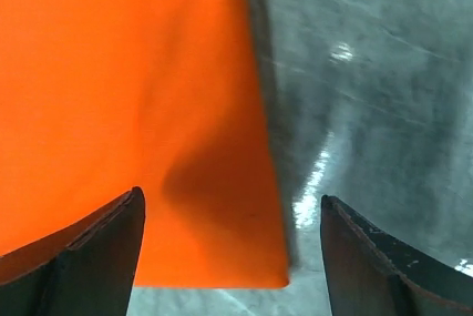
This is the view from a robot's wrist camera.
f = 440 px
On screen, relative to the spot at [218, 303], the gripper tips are higher.
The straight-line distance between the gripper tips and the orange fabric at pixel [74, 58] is 0.09 m.
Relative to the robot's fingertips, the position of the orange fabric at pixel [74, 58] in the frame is higher.
